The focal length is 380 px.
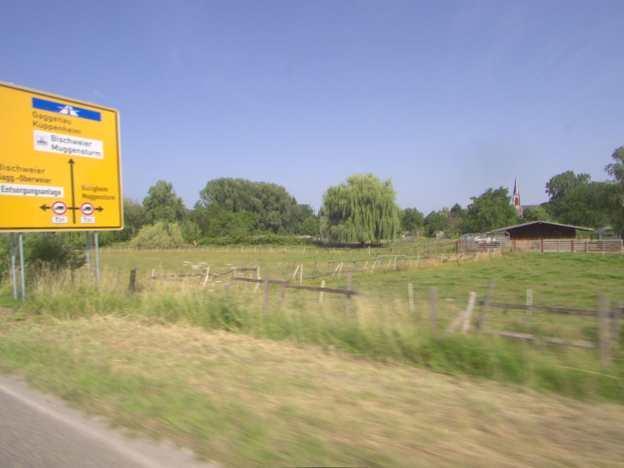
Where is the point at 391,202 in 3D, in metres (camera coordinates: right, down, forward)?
(13.99, -5.24, 66.70)

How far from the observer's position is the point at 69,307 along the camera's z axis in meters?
8.50

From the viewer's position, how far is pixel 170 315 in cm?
863

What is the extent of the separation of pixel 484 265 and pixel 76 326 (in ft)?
118

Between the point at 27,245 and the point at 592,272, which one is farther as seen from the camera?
the point at 592,272

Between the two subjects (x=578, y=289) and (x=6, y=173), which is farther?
(x=578, y=289)

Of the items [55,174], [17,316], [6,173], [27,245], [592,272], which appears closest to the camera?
[17,316]

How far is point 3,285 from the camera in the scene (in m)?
11.5

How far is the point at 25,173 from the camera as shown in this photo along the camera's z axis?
381 inches

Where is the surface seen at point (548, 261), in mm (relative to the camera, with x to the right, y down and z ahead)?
(24508, 2752, 38720)

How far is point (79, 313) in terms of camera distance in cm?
850

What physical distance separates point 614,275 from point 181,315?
28.9 metres

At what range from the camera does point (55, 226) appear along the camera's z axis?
1015 cm

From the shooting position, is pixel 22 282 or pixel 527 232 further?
pixel 527 232

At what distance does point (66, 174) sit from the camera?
34.0 ft

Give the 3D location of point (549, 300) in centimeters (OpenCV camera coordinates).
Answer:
(1094, 292, 1722)

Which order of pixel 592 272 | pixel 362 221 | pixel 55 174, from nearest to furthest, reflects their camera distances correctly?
pixel 55 174
pixel 592 272
pixel 362 221

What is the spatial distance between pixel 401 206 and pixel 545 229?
23286 millimetres

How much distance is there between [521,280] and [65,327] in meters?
24.7

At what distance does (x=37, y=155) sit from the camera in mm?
9871

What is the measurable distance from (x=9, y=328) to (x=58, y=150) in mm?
4845

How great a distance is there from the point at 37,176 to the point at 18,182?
1.44 feet

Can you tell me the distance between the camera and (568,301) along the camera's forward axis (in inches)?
650
